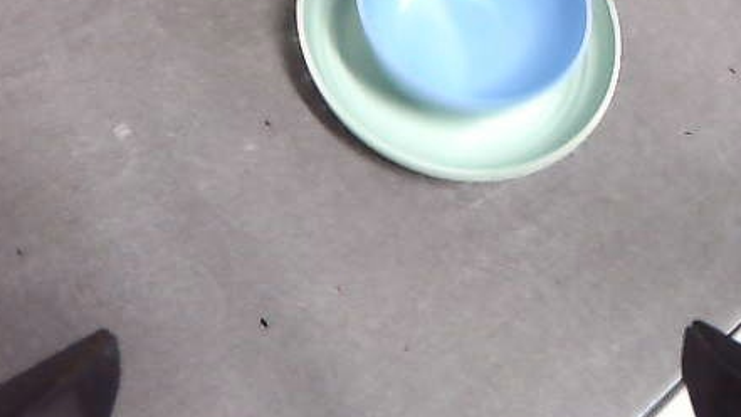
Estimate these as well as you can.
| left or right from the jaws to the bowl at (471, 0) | Right |
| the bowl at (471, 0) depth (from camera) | 51 centimetres |
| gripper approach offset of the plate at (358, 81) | 35 centimetres |
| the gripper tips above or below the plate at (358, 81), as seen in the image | Below |
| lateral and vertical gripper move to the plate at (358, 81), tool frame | Left by 3 centimetres / down by 5 centimetres |
